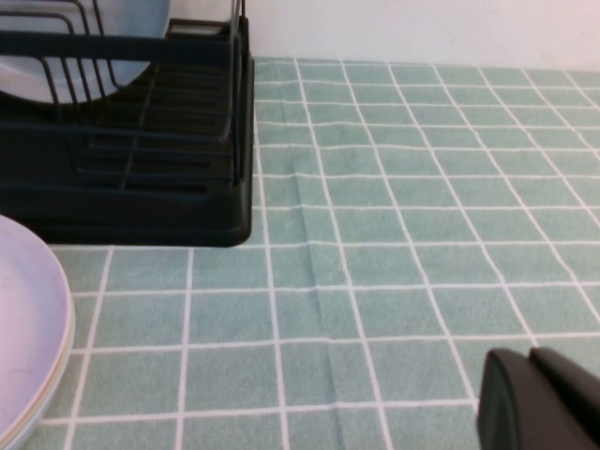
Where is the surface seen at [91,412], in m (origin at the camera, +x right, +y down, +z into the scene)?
(-0.098, 0.088, 0.278)

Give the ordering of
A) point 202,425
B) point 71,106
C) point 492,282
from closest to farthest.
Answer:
point 202,425 → point 492,282 → point 71,106

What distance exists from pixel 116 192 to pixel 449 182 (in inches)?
9.99

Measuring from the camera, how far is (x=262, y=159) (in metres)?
0.453

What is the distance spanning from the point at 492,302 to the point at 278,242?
14.0 centimetres

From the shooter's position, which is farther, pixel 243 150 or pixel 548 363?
pixel 243 150

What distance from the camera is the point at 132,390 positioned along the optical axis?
0.288m

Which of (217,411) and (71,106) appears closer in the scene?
(217,411)

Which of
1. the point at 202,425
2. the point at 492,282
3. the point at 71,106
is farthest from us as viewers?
the point at 71,106

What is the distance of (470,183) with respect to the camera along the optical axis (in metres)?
0.451

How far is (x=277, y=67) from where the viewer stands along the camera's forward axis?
1.924 ft

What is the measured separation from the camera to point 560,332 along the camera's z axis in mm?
340

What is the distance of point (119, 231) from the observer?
0.360 metres

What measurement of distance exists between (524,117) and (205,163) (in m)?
0.314

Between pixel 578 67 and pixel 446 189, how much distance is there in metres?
0.318

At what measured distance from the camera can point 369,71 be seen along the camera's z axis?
595 mm

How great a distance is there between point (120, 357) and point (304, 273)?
4.76 inches

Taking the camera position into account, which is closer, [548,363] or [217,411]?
[548,363]

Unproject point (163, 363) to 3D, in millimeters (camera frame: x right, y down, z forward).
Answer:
(-68, 70, 301)

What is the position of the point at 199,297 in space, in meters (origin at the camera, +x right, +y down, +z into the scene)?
(-0.055, 0.039, 0.337)

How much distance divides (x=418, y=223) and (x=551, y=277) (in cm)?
9.3

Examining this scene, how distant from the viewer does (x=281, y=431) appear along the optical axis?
27.8 cm

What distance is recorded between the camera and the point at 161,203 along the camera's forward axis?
34.9 centimetres
